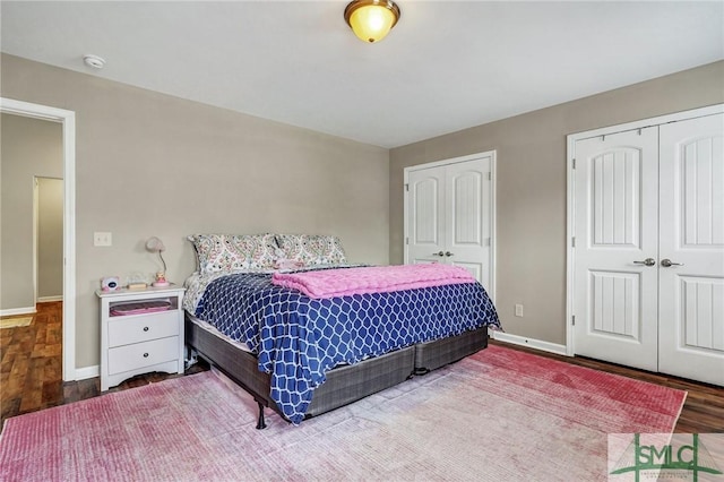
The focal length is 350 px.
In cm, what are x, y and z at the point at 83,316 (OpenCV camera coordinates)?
(-224, 61, 279)

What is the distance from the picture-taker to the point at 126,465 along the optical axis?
5.38 feet

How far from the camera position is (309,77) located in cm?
287

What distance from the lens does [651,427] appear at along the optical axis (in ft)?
6.54

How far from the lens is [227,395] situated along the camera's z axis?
2.38 meters

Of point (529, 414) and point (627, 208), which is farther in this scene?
point (627, 208)

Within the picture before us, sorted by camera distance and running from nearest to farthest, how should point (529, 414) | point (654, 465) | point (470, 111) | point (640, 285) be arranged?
point (654, 465) < point (529, 414) < point (640, 285) < point (470, 111)

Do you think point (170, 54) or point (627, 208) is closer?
point (170, 54)

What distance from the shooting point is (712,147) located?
2641 mm

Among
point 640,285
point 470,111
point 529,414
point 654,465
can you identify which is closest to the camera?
point 654,465

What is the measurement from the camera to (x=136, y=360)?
2.66 metres

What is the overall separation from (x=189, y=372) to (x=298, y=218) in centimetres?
199

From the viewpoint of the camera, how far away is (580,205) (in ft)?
10.8

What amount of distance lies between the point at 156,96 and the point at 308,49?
165 centimetres

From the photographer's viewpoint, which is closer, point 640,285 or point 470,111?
point 640,285

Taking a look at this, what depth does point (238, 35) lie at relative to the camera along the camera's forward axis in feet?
7.47

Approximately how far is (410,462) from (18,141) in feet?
21.9

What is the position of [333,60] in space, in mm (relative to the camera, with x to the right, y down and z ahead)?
(-216, -1351, 2598)

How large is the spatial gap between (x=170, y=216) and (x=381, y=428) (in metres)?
2.61

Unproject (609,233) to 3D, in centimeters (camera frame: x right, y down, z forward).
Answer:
(223, -7, 314)

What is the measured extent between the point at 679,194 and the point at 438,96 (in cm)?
212

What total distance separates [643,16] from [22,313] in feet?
24.9

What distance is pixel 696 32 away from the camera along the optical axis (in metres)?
2.26
